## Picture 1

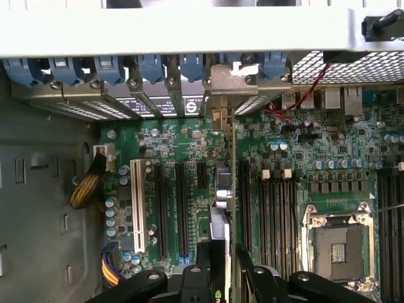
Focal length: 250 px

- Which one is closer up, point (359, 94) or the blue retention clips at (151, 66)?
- The blue retention clips at (151, 66) is in front.
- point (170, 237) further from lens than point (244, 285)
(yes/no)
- yes
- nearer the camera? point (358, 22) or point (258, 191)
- Point (358, 22) sits closer.
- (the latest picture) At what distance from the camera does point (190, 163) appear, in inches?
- Roughly 9.6 inches from the viewpoint.
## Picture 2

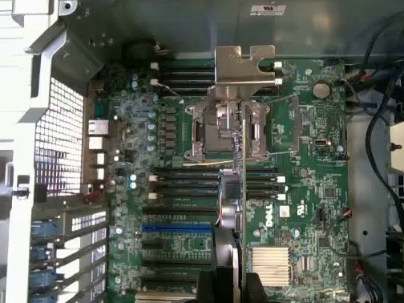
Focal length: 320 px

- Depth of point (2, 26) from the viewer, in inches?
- Estimated at 17.3 inches.
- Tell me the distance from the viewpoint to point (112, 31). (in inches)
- Around 12.9 inches.
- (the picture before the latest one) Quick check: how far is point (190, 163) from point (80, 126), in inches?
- Best guess: 4.1 inches.
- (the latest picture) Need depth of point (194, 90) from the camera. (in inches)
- It's 15.3 inches away.
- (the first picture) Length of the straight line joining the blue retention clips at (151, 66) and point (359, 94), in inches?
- Estimated: 7.6 inches.
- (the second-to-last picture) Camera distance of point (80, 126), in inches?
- I'd say 8.4 inches.
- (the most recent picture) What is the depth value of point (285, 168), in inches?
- Somewhere near 14.6 inches.
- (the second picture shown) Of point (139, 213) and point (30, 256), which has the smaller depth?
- Point (30, 256) is closer to the camera.
